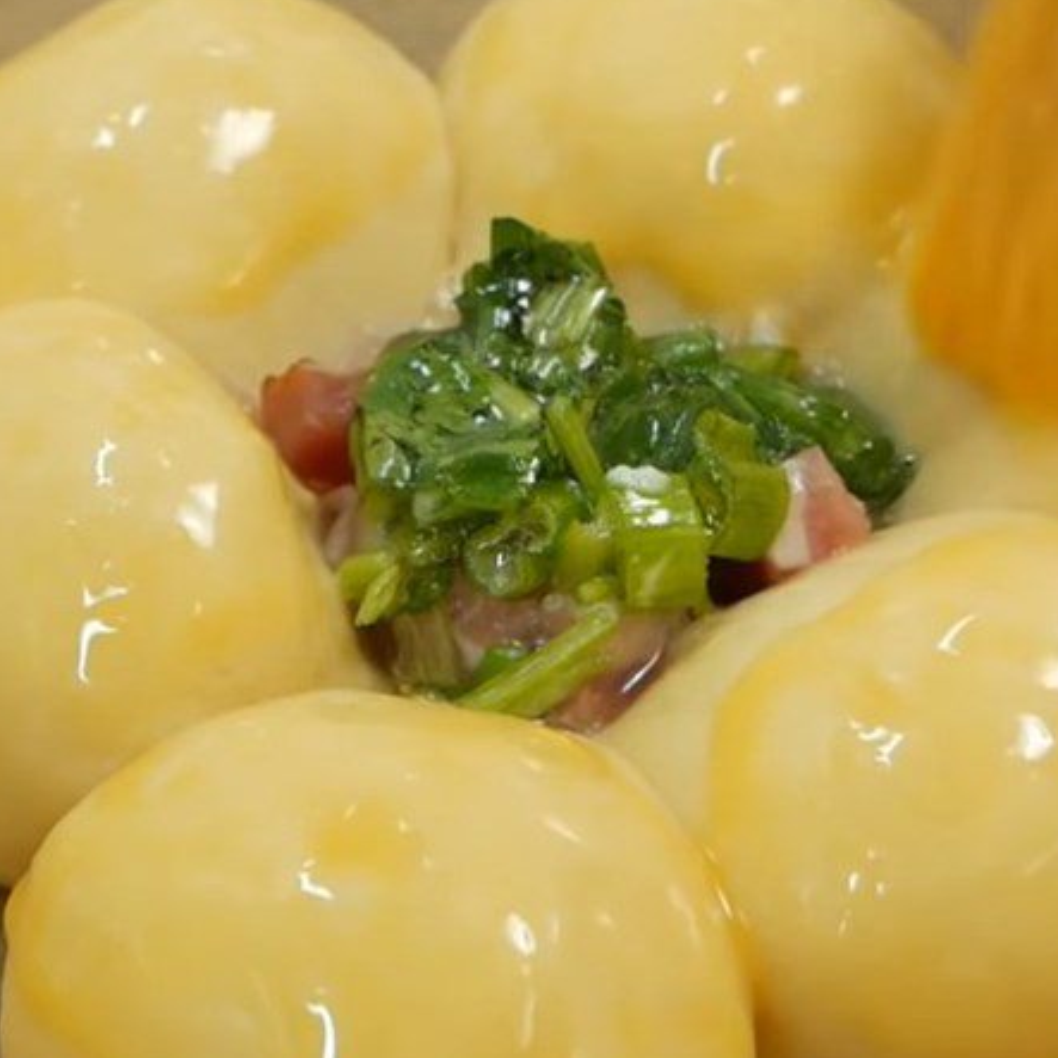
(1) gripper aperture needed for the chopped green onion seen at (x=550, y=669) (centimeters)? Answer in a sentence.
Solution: The span of the chopped green onion seen at (x=550, y=669) from edge to edge is 0.4 cm.
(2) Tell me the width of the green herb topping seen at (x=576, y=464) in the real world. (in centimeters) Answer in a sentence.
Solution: The physical width of the green herb topping seen at (x=576, y=464) comes out to 3.8 cm.
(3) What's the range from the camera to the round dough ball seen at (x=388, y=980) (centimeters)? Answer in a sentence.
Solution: The round dough ball seen at (x=388, y=980) lies at roughly 25.7 cm from the camera.
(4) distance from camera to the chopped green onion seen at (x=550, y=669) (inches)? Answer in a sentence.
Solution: The range from the camera to the chopped green onion seen at (x=550, y=669) is 11.4 in.
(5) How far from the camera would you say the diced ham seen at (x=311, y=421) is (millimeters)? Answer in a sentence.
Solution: The range from the camera to the diced ham seen at (x=311, y=421) is 304 mm.
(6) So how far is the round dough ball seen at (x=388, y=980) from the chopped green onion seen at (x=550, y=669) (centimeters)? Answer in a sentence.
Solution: In the real scene, the round dough ball seen at (x=388, y=980) and the chopped green onion seen at (x=550, y=669) are separated by 3.8 cm, point to point.
